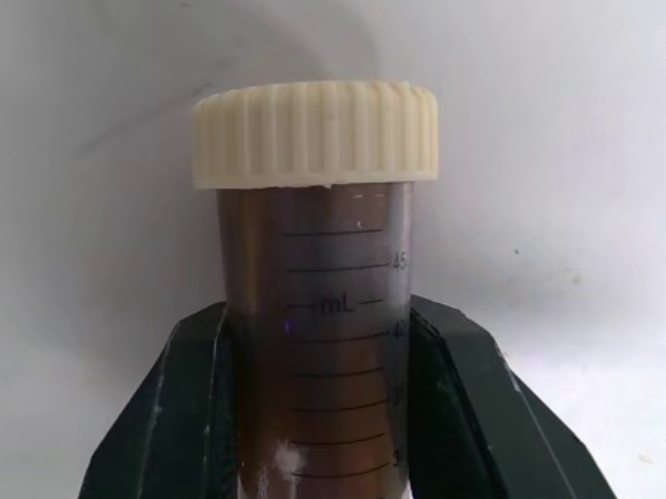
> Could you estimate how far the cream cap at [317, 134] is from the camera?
0.072 meters
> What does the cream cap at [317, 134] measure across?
0.012 meters
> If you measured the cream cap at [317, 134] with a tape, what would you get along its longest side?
0.031 meters
